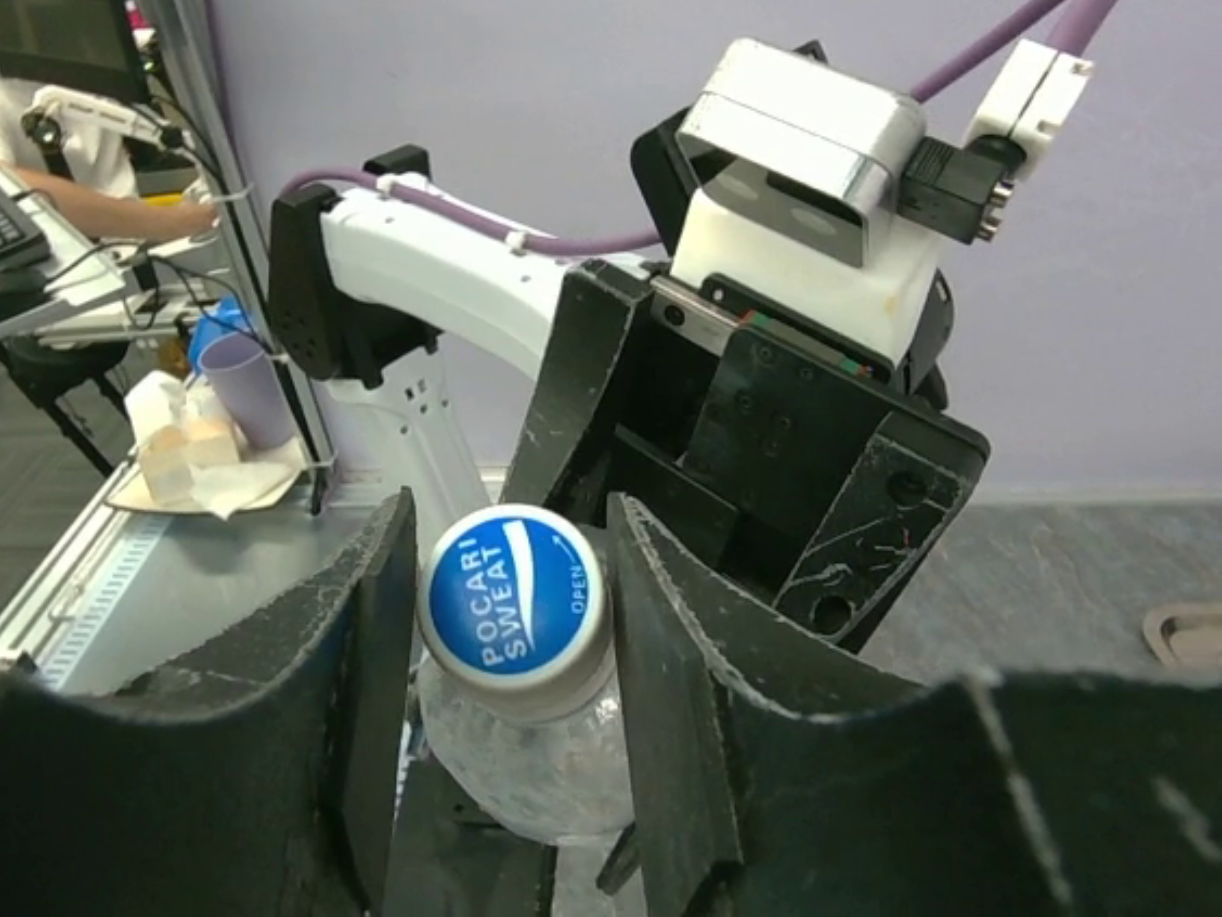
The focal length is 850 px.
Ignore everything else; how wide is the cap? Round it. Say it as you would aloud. three centimetres
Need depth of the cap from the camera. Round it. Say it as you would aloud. thirteen centimetres
